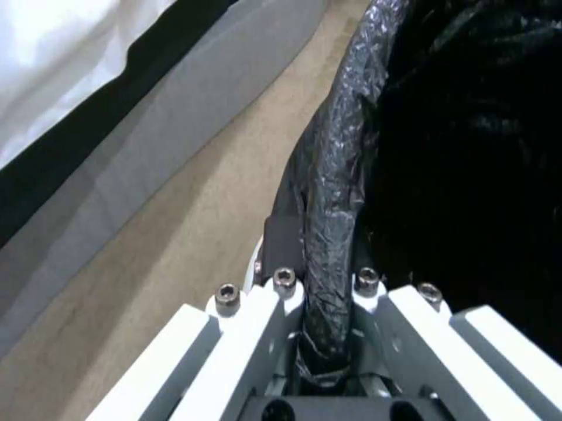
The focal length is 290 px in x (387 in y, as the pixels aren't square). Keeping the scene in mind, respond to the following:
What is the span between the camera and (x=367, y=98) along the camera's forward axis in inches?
4.18

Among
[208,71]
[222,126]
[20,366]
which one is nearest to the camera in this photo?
[20,366]

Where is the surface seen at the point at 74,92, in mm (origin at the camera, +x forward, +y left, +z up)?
(303, 223, 95)

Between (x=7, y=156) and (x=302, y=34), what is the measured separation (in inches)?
29.72

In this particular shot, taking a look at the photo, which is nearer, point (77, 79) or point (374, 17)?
point (374, 17)

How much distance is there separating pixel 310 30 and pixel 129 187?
64.6cm

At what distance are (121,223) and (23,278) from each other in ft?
0.524

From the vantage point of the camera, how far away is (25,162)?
0.997 feet

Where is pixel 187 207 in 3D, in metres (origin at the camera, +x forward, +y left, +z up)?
(0.583, 0.194, 0.005)

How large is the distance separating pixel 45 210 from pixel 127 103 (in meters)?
0.162

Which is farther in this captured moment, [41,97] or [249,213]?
[249,213]

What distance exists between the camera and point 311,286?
9.3 centimetres

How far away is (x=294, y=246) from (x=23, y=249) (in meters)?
0.469

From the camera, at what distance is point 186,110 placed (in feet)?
1.881

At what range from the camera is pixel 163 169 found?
58.2 centimetres

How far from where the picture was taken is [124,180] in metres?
0.508

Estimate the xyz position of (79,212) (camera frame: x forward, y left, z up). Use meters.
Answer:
(0.453, 0.325, -0.002)

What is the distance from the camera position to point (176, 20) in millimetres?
462

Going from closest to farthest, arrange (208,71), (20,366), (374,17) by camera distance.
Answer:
(374,17), (20,366), (208,71)

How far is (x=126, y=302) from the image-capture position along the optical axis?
484mm

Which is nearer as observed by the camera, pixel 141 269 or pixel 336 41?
pixel 141 269

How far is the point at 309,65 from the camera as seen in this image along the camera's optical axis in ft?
2.761

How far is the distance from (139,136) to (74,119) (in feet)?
0.512
